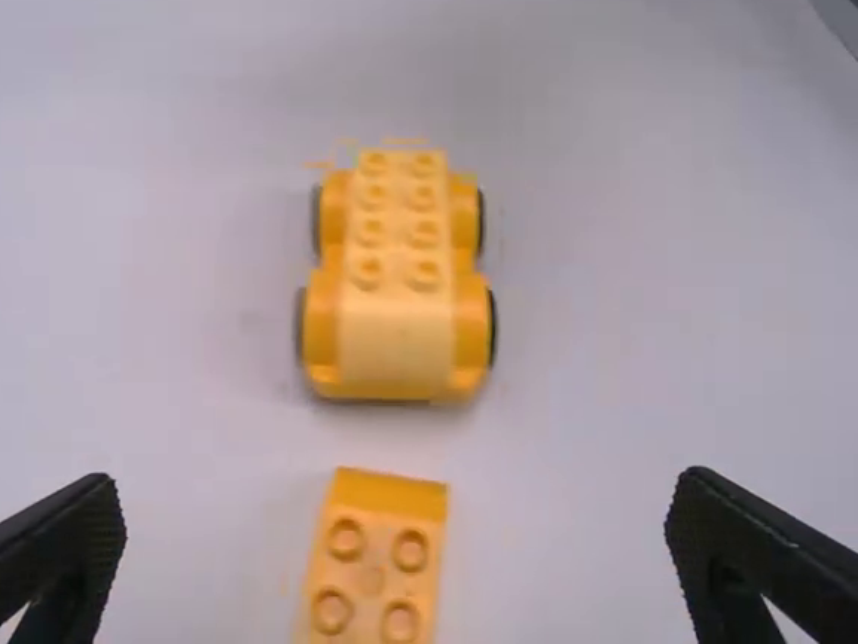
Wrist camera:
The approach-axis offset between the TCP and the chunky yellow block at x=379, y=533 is 3 cm.
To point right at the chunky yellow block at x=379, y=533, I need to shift 0 cm left and 4 cm down.
